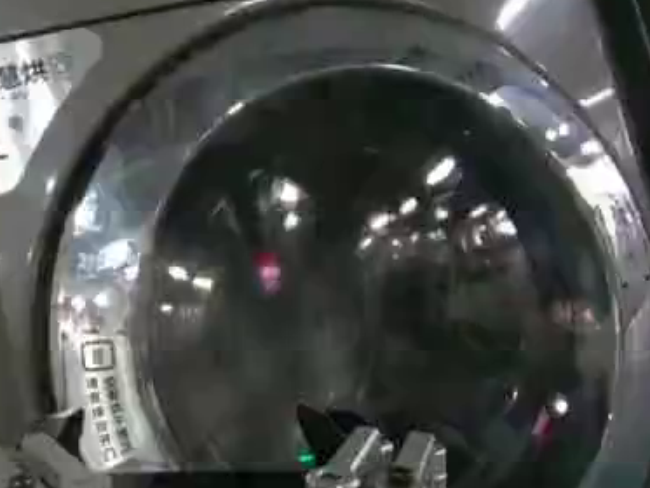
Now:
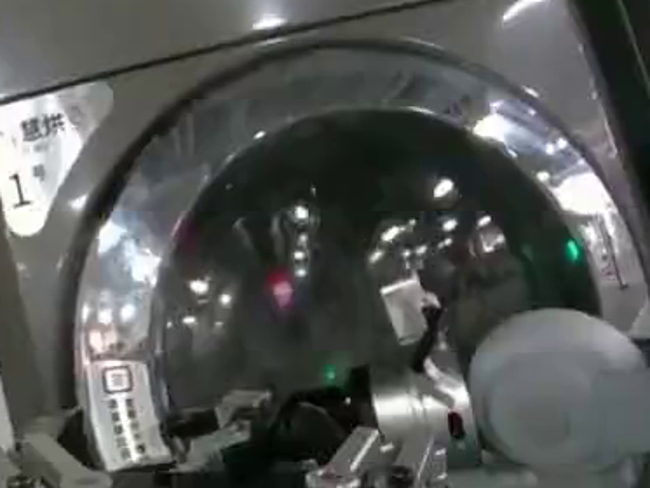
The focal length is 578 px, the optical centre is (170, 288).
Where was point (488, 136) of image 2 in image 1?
[499, 107]
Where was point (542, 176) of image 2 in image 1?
[553, 153]
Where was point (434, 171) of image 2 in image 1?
[437, 147]
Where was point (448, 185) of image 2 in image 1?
[450, 165]
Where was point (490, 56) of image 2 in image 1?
[501, 25]
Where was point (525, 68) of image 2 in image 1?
[538, 40]
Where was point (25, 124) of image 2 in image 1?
[2, 70]
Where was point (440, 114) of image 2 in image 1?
[450, 80]
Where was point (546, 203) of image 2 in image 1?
[556, 181]
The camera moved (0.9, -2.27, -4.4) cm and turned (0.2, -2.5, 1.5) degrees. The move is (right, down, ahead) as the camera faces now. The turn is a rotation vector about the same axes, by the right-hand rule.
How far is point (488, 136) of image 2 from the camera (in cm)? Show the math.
Same point in image 1: (499, 107)
Lens distortion: small
Corrected for the turn = (499, 107) rotated by (-0.2, 2.5, -1.5) degrees = (528, 95)
Parallax in y = 95 - 136 = -41 px
Pixels from centre = 95 - 288 = -193 px
Depth = (focal length * move down - pixels from centre * move ahead) / parallax = (578 * (-2.27) - (-193) * (-4.4)) / (-41) = (-1312.06 - 849.2) / (-41) = -2161.26 / (-41) = 52.7 cm
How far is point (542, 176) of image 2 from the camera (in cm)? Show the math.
Same point in image 1: (553, 153)
Lens distortion: small
Corrected for the turn = (553, 153) rotated by (-0.2, 2.5, -1.5) degrees = (586, 140)
Parallax in x = 586 - 542 = 44 px
Pixels from centre = 586 - 170 = 416 px
Depth = (focal length * move right - pixels from centre * move ahead) / parallax = (578 * 0.9 - 416 * (-4.4)) / 44 = (520.2 - (-1830.4)) / 44 = 2350.6 / 44 = 53.4 cm
